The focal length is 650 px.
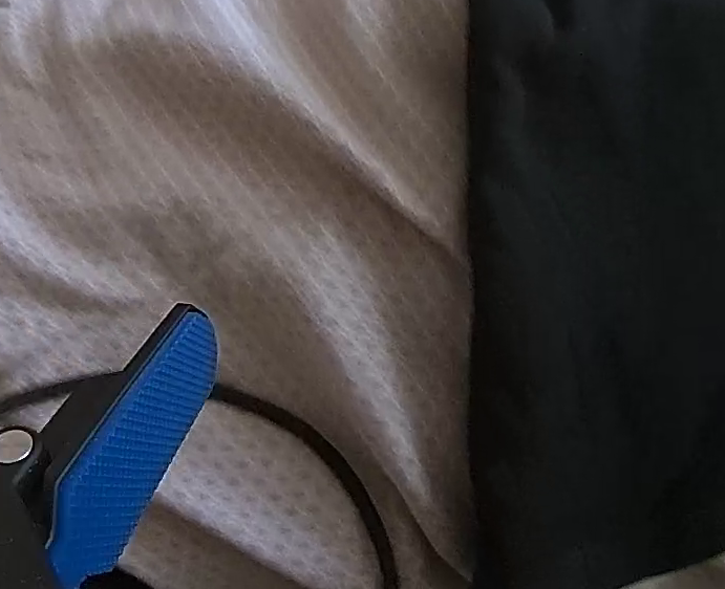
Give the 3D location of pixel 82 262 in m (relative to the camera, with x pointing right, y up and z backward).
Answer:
(-0.072, 0.005, -0.156)

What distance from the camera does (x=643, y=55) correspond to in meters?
0.147

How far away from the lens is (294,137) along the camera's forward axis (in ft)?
0.508

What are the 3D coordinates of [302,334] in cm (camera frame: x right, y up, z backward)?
(-1.4, -1.0, -14.9)

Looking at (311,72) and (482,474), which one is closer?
(482,474)

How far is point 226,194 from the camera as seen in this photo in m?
0.156

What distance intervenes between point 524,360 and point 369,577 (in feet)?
0.216

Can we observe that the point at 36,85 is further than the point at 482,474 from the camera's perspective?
Yes

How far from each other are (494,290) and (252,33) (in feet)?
0.307

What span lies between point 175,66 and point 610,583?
174 millimetres

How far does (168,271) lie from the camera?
155 mm

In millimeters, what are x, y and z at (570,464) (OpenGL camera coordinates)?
(45, -41, -139)

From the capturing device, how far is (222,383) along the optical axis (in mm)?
156

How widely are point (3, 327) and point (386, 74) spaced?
12.2 cm

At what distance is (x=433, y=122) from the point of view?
0.154 meters

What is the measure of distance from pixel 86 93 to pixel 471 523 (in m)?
0.149

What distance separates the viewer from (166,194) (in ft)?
0.516

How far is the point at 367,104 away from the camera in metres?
0.155

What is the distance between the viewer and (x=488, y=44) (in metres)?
0.142

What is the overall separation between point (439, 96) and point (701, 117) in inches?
2.77
